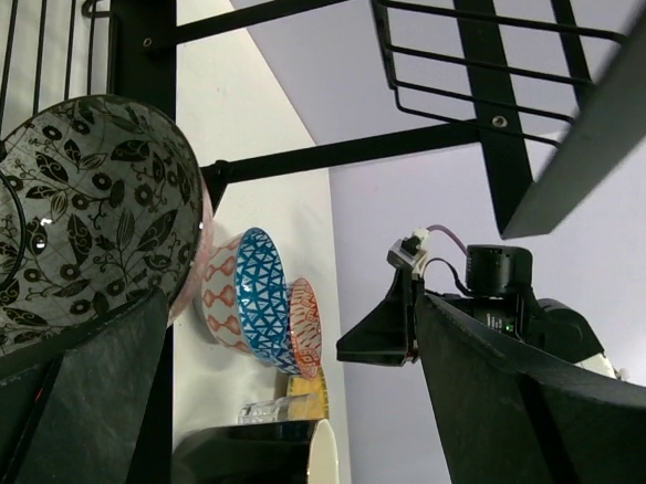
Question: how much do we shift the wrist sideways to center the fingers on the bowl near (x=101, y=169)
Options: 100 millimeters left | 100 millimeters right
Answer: 100 millimeters left

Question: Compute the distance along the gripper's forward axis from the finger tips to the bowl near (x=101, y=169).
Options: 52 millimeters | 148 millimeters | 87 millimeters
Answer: 87 millimeters

